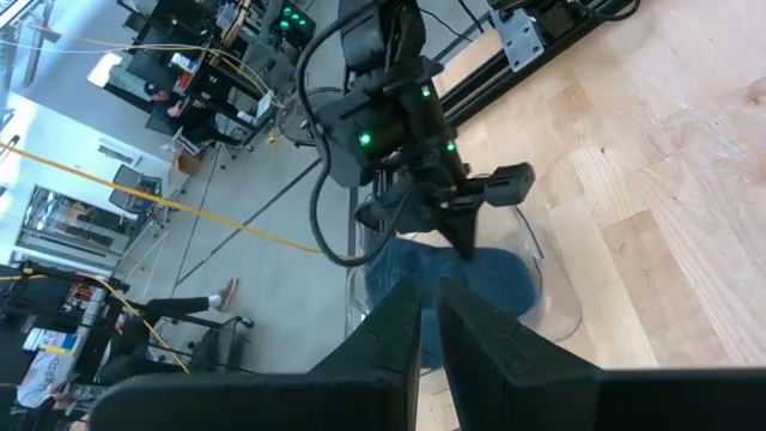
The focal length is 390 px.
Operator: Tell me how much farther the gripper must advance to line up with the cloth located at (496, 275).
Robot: 271 millimetres.
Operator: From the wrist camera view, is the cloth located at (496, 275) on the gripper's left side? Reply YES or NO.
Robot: NO.
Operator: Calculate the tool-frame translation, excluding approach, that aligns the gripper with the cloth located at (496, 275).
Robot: Right: 106 millimetres; down: 141 millimetres.
